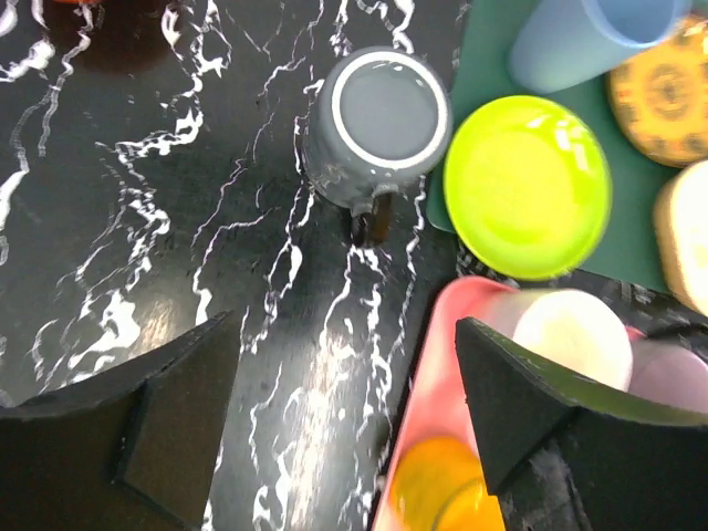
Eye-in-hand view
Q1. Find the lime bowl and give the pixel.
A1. (526, 183)

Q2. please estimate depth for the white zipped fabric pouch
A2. I'd need a view that shows the white zipped fabric pouch, and this one doesn't.

